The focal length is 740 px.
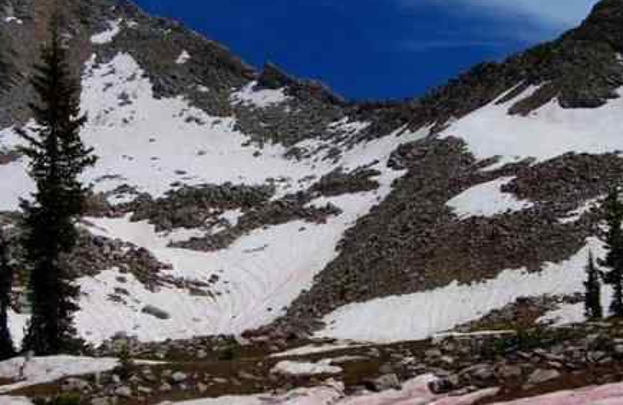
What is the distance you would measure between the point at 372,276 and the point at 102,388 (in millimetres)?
48455

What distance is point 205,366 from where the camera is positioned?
25.2m

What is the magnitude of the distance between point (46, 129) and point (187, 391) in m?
21.8

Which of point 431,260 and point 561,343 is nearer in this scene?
point 561,343

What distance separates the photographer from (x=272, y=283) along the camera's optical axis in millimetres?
75909

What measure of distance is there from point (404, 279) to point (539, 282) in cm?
1203

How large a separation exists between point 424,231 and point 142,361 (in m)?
50.6

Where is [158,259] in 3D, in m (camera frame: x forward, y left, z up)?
(76.52, 15.91, -5.92)

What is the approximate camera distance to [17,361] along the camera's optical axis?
2653 cm

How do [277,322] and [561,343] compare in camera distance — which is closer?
[561,343]

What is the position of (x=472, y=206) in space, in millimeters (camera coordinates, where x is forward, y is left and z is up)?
(78367, -17155, -404)

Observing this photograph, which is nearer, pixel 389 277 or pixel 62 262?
pixel 62 262

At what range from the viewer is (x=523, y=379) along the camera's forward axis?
18562mm

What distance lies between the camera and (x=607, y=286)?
58380mm

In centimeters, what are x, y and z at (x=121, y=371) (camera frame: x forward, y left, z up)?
(2376, 617, -548)

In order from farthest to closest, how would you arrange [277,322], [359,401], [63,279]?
[277,322] > [63,279] > [359,401]

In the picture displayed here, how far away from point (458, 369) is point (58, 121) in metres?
26.0

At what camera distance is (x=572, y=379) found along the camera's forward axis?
17.9 m

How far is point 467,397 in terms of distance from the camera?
17693 mm

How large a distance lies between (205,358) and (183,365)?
473 cm

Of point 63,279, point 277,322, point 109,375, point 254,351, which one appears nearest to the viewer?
point 109,375

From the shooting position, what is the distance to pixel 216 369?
24.6 metres

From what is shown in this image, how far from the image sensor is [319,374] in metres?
23.5
